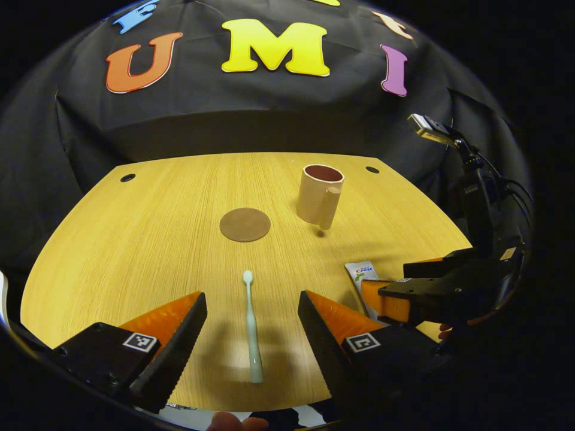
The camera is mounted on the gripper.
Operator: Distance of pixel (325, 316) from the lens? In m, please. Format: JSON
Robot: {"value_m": 0.107}
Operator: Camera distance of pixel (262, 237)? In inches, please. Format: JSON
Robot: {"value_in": 12.2}
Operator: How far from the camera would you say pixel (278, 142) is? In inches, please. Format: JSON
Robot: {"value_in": 25.9}
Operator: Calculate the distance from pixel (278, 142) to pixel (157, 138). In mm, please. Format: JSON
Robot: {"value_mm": 440}
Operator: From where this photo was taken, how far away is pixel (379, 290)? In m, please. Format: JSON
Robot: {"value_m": 0.160}
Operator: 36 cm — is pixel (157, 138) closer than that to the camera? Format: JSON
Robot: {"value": false}
